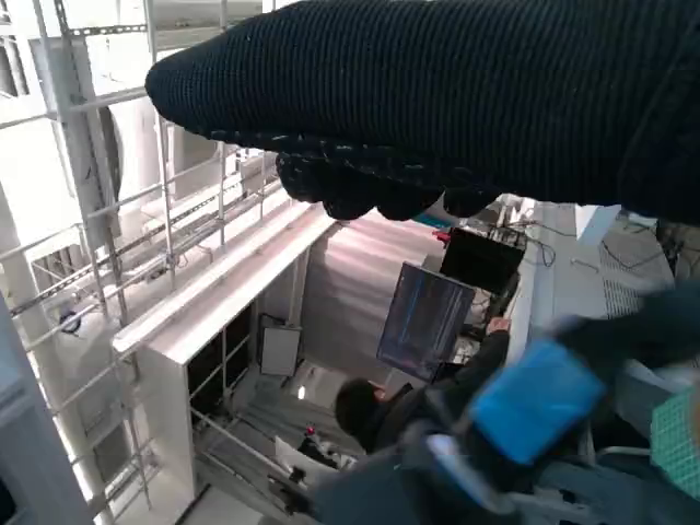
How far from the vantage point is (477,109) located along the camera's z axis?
0.067 m

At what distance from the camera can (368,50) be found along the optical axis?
69mm

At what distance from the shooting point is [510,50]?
2.48 inches

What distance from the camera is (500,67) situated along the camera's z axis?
6.4 cm

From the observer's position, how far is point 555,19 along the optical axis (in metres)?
0.061

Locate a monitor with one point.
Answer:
[427,316]

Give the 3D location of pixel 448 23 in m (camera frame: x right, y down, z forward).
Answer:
(0.015, -0.036, 0.066)

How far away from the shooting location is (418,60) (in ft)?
0.222

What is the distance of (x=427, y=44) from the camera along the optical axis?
2.64 inches

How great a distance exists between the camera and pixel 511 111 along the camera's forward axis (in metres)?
0.065

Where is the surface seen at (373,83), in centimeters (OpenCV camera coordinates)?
(0.4, -2.8, 7.0)

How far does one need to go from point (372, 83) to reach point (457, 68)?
0.044 ft
